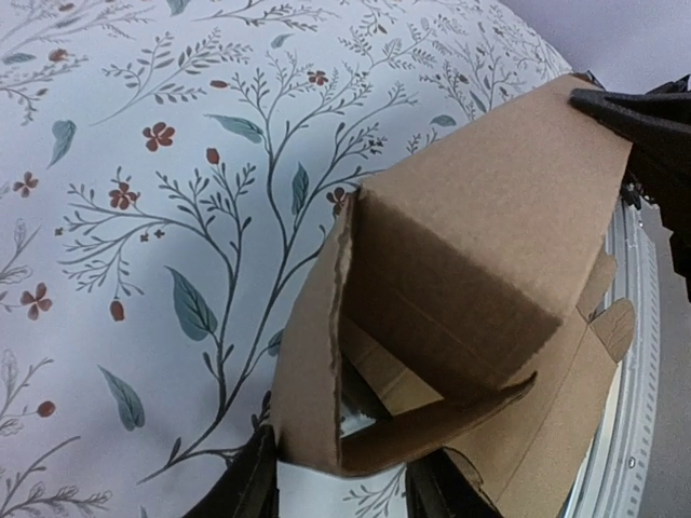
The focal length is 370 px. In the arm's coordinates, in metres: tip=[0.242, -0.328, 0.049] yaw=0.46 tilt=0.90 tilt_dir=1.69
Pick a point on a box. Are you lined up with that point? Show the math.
Box: pixel (457, 259)
Where the gripper would land if lowered vertically: (295, 430)
Error right in the picture ≈ 0.002 m
Error up in the picture ≈ 0.037 m
Picture right, in the arm's axes = (cos(yaw), sin(yaw)) = (cos(0.46), sin(0.46)) = (0.896, 0.444)
Picture up, in the arm's axes = (-sin(yaw), cos(yaw)) = (-0.444, 0.896)
Move = error right × picture right + error up × picture up = 0.002 × (0.896, 0.444) + 0.037 × (-0.444, 0.896) = (-0.015, 0.034) m
Target = tip + move = (0.242, -0.328) + (-0.015, 0.034) = (0.227, -0.294) m
Distance to move = √((-0.015)² + 0.034²) = 0.037 m
Lined up (within 0.02 m)? 0.037 ≥ 0.02, so no
